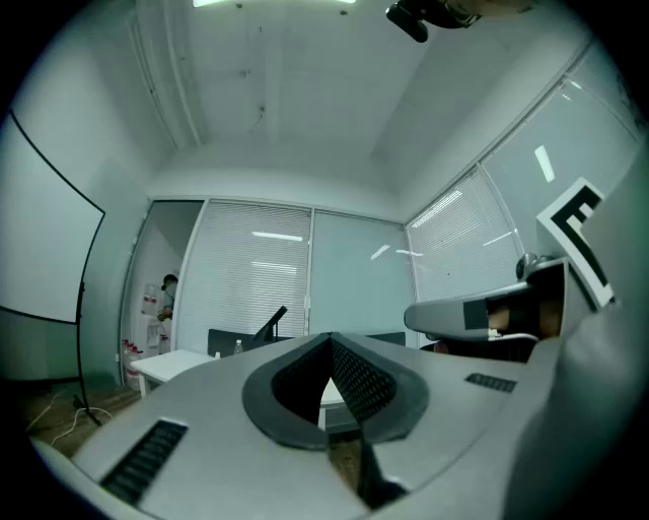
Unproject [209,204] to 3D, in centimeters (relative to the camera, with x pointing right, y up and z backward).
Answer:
(-133.5, 62.3, -143.9)

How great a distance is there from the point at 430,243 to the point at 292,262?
4.901 ft

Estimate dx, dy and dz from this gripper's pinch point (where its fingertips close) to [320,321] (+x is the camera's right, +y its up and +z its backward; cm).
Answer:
(-6.2, -52.8, -126.0)

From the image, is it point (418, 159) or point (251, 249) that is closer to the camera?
point (251, 249)

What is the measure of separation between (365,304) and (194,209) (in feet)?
7.27

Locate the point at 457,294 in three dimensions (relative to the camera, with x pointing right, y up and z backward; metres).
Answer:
(1.195, -0.317, -1.129)

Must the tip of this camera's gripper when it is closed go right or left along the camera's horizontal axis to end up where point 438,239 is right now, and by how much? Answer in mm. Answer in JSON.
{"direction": "right", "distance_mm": 1163}

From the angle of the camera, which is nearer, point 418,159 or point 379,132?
point 418,159

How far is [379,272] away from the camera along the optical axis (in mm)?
1643

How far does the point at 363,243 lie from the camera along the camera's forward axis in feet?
5.62

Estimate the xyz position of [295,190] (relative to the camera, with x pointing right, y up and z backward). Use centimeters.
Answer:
(-37.1, 82.2, -171.5)

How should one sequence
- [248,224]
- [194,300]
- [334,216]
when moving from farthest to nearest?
[334,216], [248,224], [194,300]

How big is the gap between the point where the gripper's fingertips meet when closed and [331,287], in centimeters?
139.5

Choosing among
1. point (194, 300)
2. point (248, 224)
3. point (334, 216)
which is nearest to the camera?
point (194, 300)

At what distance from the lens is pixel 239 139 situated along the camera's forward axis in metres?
1.80

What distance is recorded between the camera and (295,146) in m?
1.96

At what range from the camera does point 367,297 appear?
153.0 centimetres

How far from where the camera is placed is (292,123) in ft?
5.68

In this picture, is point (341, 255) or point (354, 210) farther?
point (354, 210)

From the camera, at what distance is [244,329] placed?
3.908 feet

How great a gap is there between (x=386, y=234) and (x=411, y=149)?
51.60 inches

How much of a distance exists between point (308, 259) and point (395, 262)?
1023 millimetres

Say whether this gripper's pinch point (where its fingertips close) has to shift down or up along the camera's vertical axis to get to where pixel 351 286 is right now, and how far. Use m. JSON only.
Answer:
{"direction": "down", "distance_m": 0.228}

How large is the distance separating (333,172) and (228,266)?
174.5 centimetres

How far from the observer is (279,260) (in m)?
1.46

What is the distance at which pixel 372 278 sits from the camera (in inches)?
63.18

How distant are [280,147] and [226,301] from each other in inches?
83.94
